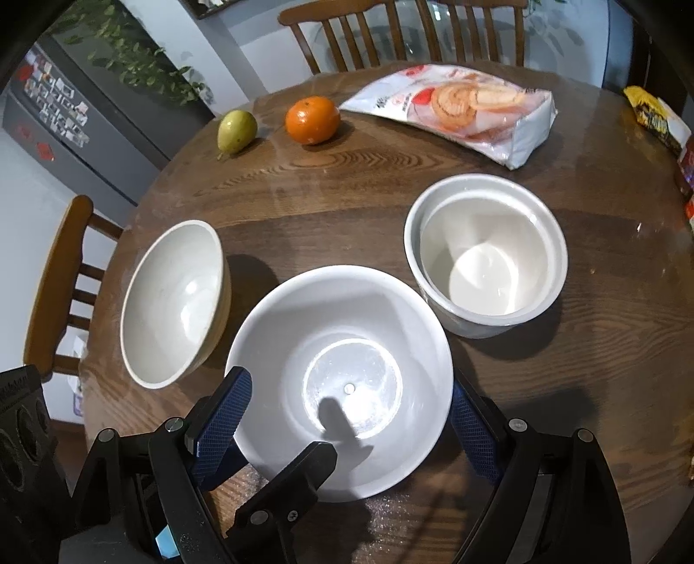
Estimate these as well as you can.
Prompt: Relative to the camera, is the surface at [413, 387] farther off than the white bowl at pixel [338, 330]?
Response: no

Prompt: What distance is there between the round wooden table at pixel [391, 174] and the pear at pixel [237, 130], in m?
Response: around 0.217m

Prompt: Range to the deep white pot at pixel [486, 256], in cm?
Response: around 15.9cm

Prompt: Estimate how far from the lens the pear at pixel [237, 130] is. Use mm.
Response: around 277mm

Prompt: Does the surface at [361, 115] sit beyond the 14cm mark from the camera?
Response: yes

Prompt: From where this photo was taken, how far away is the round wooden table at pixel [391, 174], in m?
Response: around 0.218m

